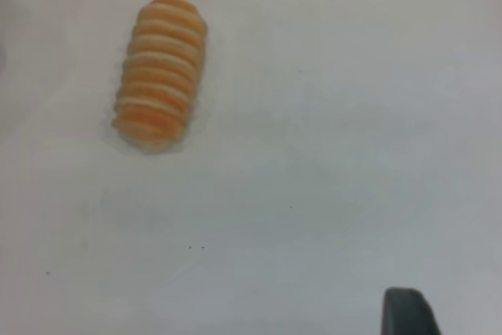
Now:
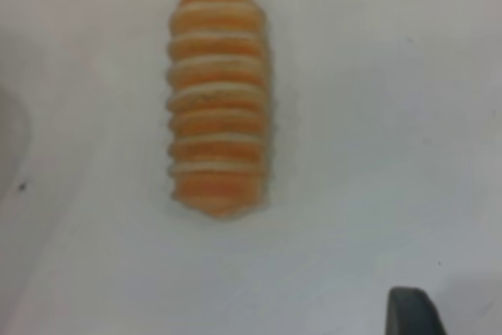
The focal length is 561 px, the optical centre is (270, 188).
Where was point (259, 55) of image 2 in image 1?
[199, 49]
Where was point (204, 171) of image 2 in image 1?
[144, 106]
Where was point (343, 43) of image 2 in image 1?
[256, 62]
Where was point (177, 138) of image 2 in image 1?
[127, 83]
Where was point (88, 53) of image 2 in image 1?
[66, 22]
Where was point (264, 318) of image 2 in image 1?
[160, 223]
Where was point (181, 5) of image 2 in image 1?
[151, 3]
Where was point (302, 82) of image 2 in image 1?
[223, 79]
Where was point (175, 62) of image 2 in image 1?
[137, 37]
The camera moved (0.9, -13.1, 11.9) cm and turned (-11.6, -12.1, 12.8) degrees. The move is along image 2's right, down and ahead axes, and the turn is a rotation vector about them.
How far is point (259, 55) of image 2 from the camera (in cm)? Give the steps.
Same point in image 1: (199, 49)
Lens distortion: small
Corrected for the turn = (199, 49) rotated by (11.6, 12.1, -12.8) degrees = (272, -69)
Parallax in y = -69 - 55 = -124 px
Pixels from centre = -69 - 188 = -257 px
Depth = (focal length * move down - pixels from centre * move ahead) / parallax = (561 * (-13.1) - (-257) * 11.9) / (-124) = (-7349.1 - (-3058.3)) / (-124) = -4290.8 / (-124) = 34.6 cm
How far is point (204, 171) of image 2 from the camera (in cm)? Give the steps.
Same point in image 1: (144, 106)
Lens distortion: small
Corrected for the turn = (144, 106) rotated by (11.6, 12.1, -12.8) degrees = (233, 7)
Parallax in y = 7 - 171 = -164 px
Pixels from centre = 7 - 188 = -181 px
Depth = (focal length * move down - pixels from centre * move ahead) / parallax = (561 * (-13.1) - (-181) * 11.9) / (-164) = (-7349.1 - (-2153.9)) / (-164) = -5195.2 / (-164) = 31.7 cm
